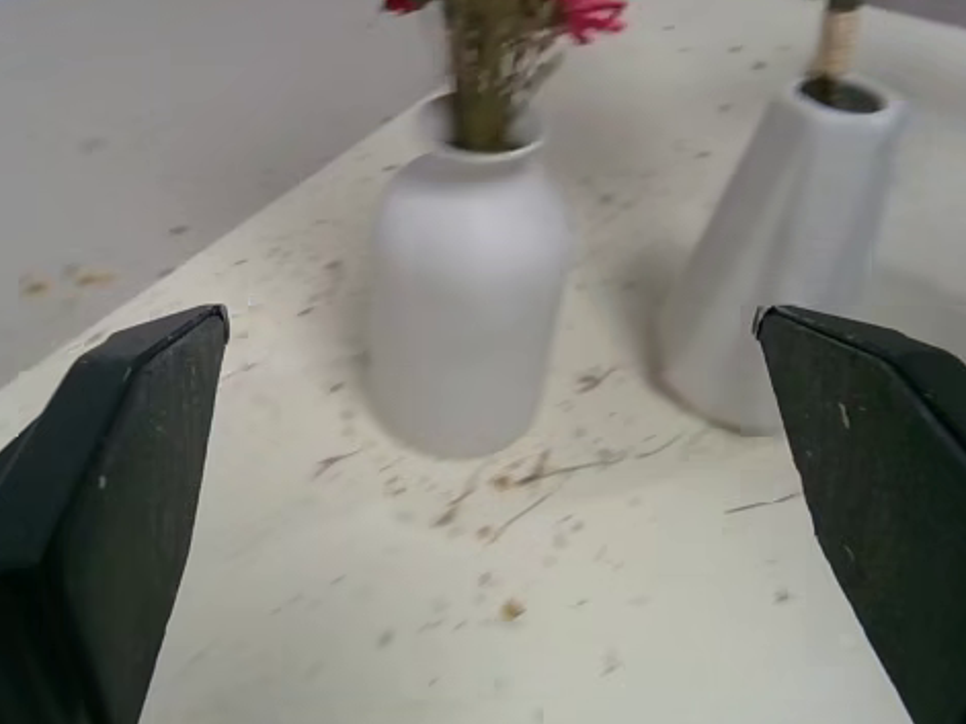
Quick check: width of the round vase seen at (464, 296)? 75 millimeters
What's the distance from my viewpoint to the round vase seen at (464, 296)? 291 millimeters
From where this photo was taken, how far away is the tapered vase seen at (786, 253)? 306 millimeters
